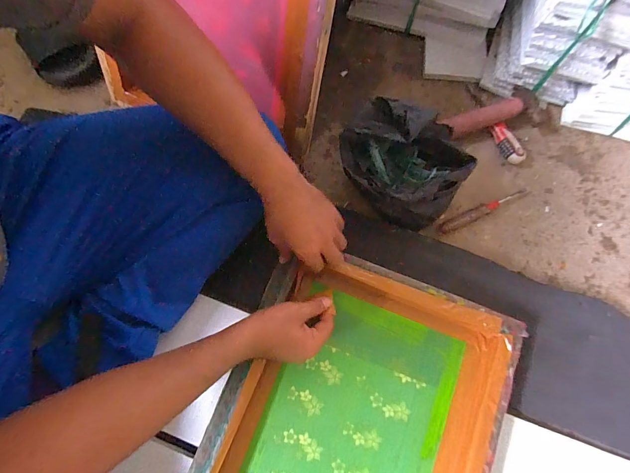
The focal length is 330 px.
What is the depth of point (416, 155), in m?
0.432
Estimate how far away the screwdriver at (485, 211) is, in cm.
54.7
